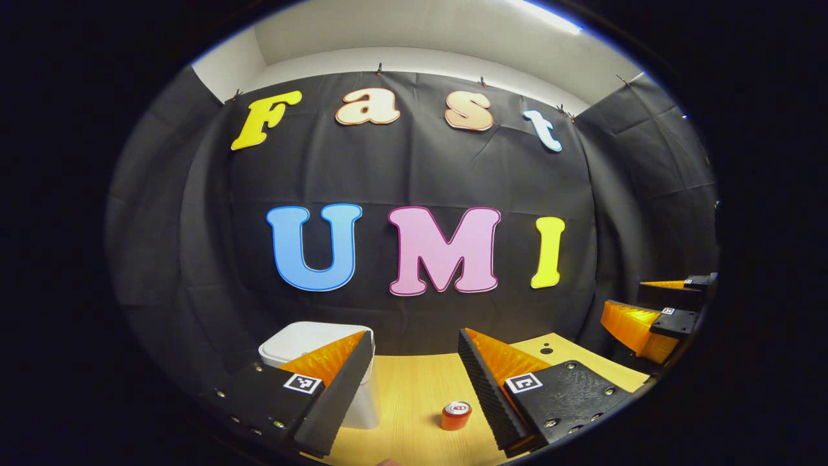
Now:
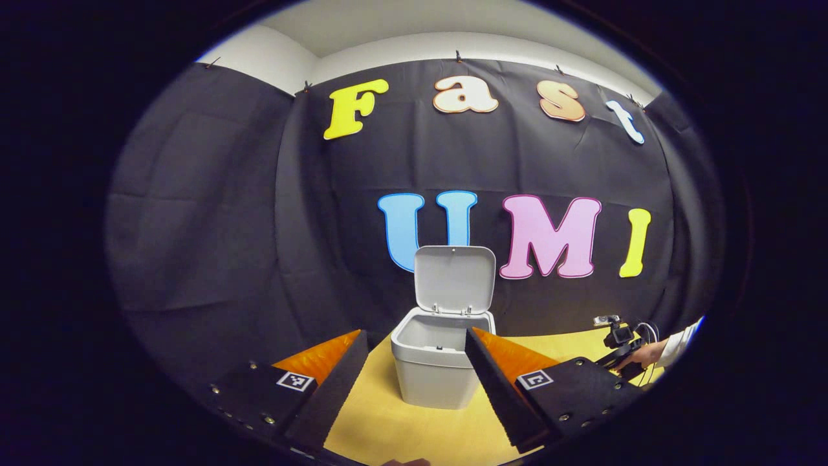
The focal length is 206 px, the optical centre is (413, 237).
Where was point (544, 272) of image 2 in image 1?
[440, 287]
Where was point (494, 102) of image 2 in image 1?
[396, 113]
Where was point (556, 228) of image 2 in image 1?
[448, 240]
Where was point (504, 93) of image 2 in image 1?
[410, 104]
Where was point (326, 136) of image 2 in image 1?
[233, 146]
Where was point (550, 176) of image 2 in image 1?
[442, 187]
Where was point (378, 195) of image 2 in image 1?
[267, 207]
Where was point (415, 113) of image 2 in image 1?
[316, 125]
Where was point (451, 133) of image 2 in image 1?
[345, 144]
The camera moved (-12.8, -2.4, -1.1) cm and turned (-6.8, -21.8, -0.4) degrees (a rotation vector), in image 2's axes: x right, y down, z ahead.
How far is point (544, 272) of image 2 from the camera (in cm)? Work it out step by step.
Match in image 1: (440, 287)
Lens distortion: too large to triangulate
Depth ~ 60.2 cm
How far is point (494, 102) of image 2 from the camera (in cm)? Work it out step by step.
Match in image 1: (396, 113)
Lens distortion: too large to triangulate
Depth ~ 56.3 cm
